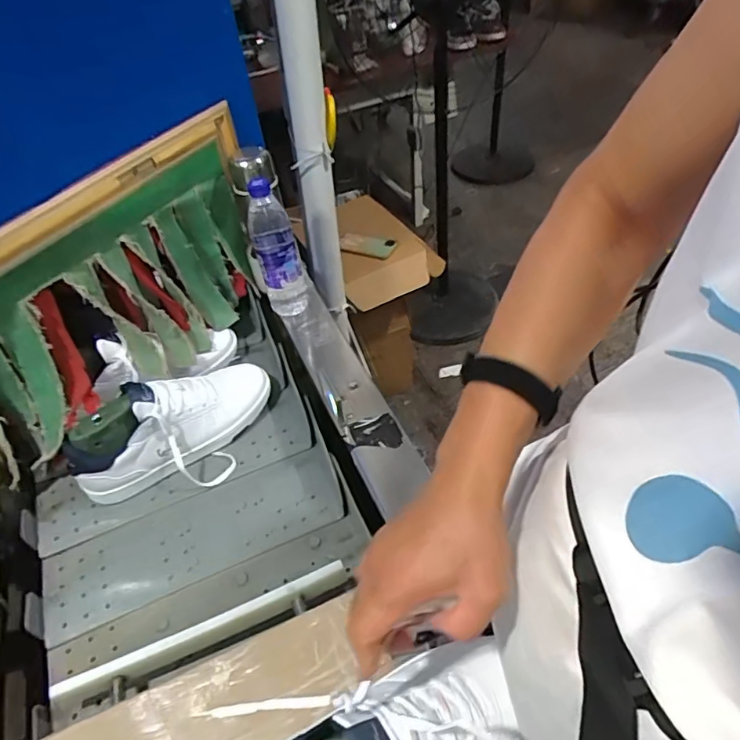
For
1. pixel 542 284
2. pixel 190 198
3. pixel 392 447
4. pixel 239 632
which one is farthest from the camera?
pixel 190 198

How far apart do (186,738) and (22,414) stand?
450 millimetres

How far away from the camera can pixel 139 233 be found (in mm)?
760

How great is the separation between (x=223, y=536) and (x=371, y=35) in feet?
5.976

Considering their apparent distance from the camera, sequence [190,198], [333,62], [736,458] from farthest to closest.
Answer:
[333,62] → [190,198] → [736,458]

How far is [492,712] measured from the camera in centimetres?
44.2

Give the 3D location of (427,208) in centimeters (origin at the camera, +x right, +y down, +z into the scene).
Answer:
(25.6, -71.9, 241.3)

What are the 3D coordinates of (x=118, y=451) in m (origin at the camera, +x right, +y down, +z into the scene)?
(-0.324, 0.106, 0.701)

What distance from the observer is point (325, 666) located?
535 millimetres

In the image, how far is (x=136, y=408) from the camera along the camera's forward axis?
0.689 metres

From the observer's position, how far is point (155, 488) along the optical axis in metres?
0.746

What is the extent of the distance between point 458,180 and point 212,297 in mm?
1934

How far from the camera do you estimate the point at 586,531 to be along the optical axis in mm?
322

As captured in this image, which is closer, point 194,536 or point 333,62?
point 194,536

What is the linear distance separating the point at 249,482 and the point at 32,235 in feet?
1.333

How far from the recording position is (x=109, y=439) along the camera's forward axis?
0.692 metres

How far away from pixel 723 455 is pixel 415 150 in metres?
2.031

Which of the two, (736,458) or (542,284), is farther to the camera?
(542,284)

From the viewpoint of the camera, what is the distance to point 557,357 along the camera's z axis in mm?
403

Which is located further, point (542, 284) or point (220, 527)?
point (220, 527)

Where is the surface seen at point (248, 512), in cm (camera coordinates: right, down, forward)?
(-16.2, 19.0, 72.7)

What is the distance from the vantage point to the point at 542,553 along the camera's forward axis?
366 millimetres

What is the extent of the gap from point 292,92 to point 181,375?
0.673 m
